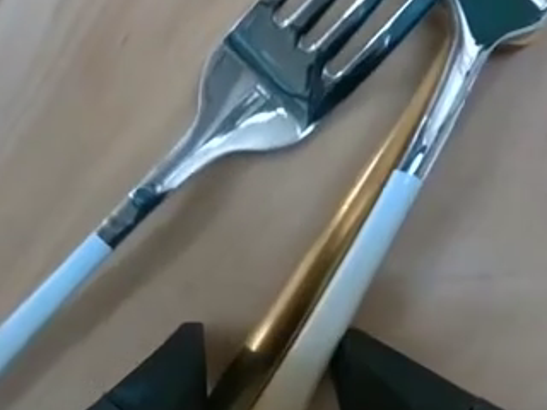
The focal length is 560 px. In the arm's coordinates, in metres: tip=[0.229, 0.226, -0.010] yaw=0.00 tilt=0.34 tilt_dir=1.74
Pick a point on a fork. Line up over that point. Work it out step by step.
Fork: pixel (270, 87)
Spot straight below the gripper: (274, 351)
Offset right in the image ≈ -0.001 m
Offset up in the image ≈ 0.048 m
Image right, in the arm's axes = (cos(yaw), sin(yaw)) = (cos(0.00), sin(0.00)) = (1.000, 0.000)
Image up, in the arm's axes = (-sin(yaw), cos(yaw)) = (0.000, 1.000)
Move = offset right × image right + offset up × image up = -0.001 × (1.000, 0.000) + 0.048 × (0.000, 1.000) = (-0.001, 0.048) m
New position = tip + move = (0.229, 0.226) + (-0.001, 0.048) = (0.228, 0.274) m
Distance to move = √((-0.001)² + 0.048²) = 0.048 m
Lined up before moving (within 0.02 m)? 0.048 ≥ 0.02, so no
